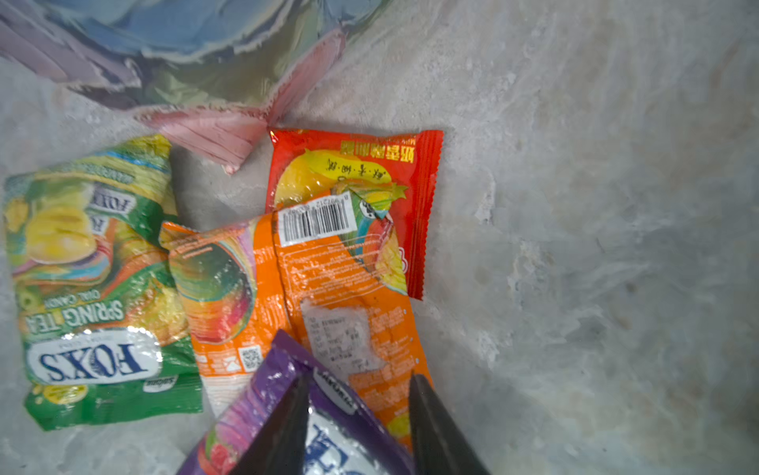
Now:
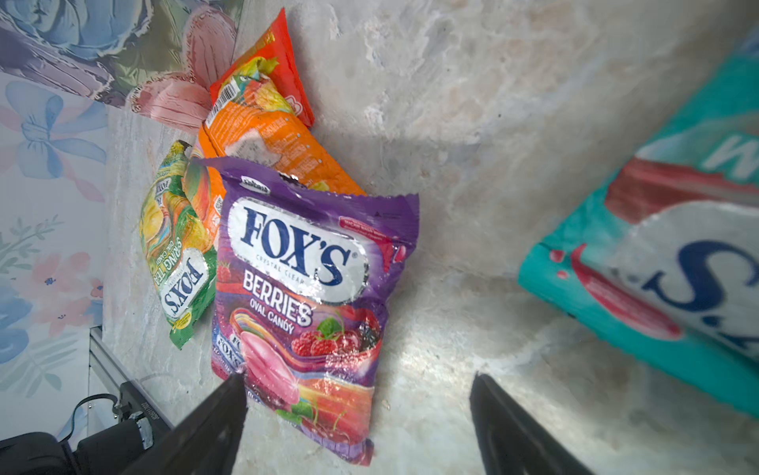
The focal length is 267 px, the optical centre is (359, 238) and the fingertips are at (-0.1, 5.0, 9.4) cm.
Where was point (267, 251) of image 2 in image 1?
out of view
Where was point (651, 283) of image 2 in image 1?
out of view
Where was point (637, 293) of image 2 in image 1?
out of view
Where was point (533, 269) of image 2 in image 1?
out of view
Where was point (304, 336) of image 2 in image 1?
out of view
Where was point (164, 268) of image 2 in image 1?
[60, 319]
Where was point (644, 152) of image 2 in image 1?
out of view
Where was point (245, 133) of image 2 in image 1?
[347, 307]
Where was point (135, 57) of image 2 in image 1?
[207, 77]
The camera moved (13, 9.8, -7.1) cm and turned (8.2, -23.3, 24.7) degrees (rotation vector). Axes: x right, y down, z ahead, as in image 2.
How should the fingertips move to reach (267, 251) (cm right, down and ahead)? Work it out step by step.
Same point in image 1: out of view, so can't triangulate
Depth by eye ~ 14.9 cm
Right of the camera = (x - centre x) * depth / focal length = (267 - 359) * 14.9 / 267 = -5.1 cm
Down from the camera = (y - centre y) * depth / focal length = (251 - 238) * 14.9 / 267 = 0.7 cm
From the fingertips = (right, down, depth) - fingertips = (-5.1, 0.7, 14.9) - (-0.1, 5.0, 9.4) = (-5.0, -4.3, 5.5) cm
Between the fingers? no
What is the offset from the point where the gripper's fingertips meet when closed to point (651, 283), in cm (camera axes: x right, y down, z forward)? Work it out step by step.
Same point in image 1: out of view, so can't triangulate
Depth by eye ~ 8.0 cm
Right of the camera = (x - centre x) * depth / focal length = (651 - 359) * 8.0 / 267 = 8.7 cm
Down from the camera = (y - centre y) * depth / focal length = (283 - 238) * 8.0 / 267 = 1.3 cm
From the fingertips = (right, down, depth) - fingertips = (8.7, 1.3, 8.0) - (-0.1, 5.0, 9.4) = (8.8, -3.7, -1.4) cm
Between the fingers? no
